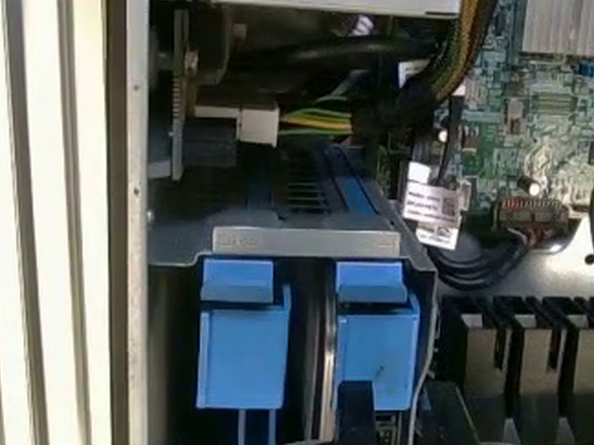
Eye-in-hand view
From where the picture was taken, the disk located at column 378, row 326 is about 18cm away.
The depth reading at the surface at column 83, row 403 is 36cm.
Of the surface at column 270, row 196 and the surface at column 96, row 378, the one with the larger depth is the surface at column 96, row 378.
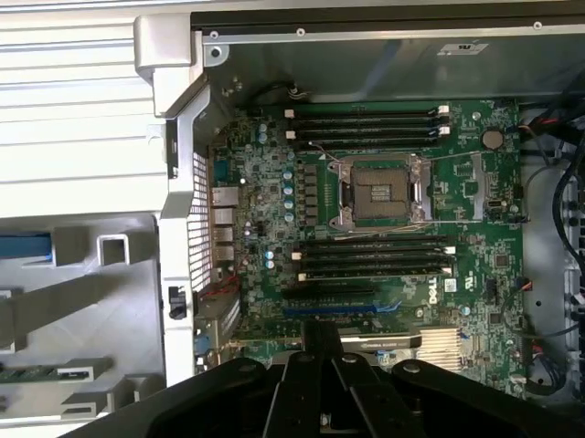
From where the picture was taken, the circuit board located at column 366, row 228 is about 36cm away.
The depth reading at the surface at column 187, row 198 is 22cm.
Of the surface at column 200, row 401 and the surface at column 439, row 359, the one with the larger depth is the surface at column 439, row 359.
